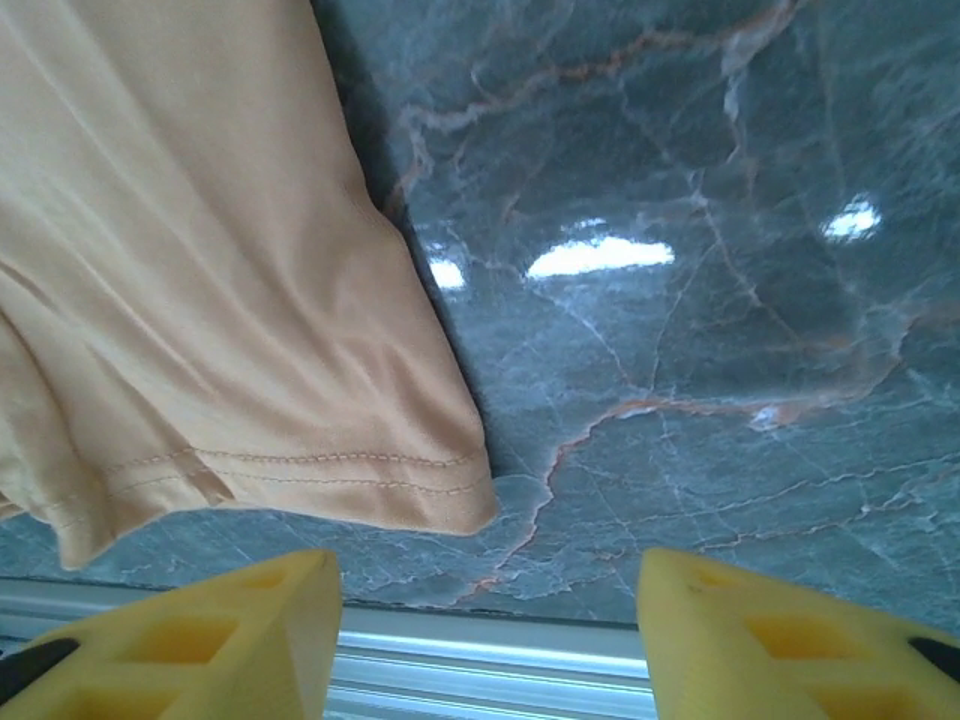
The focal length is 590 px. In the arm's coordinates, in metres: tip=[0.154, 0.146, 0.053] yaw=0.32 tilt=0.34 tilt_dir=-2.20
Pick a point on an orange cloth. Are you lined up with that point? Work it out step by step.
Orange cloth: at (221, 336)
Going straight down, the gripper lands at: (541, 410)
Error right in the picture ≈ -0.069 m
Error up in the picture ≈ 0.011 m
Picture right, in the arm's axes = (cos(yaw), sin(yaw)) = (cos(0.32), sin(0.32)) = (0.949, 0.315)
Picture up, in the arm's axes = (-sin(yaw), cos(yaw)) = (-0.315, 0.949)
Move = error right × picture right + error up × picture up = -0.069 × (0.949, 0.315) + 0.011 × (-0.315, 0.949) = (-0.069, -0.011) m
New position = tip + move = (0.154, 0.146) + (-0.069, -0.011) = (0.085, 0.135) m
Length of the move = √((-0.069)² + (-0.011)²) = 0.070 m
Lined up (within 0.02 m)? 0.070 ≥ 0.02, so no
